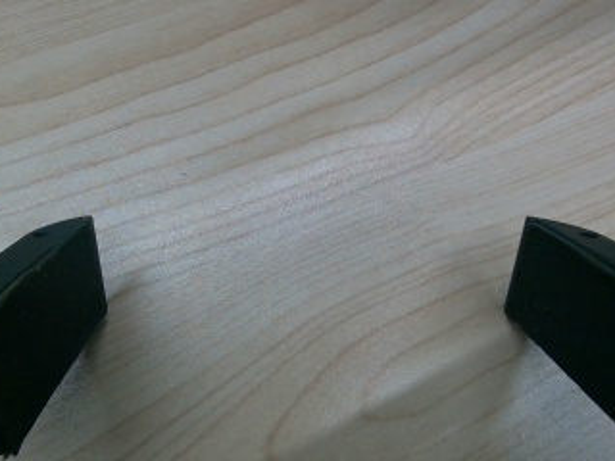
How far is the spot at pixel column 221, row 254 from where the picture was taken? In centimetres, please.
Its depth is about 10.8 centimetres.
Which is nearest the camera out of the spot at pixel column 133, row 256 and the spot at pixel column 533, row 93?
The spot at pixel column 133, row 256.
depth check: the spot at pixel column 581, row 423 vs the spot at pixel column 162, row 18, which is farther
The spot at pixel column 162, row 18, by depth.
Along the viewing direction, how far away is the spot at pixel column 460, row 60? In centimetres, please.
It's 14.7 centimetres away.
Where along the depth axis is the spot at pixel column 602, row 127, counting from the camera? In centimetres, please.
The depth is 13.9 centimetres.
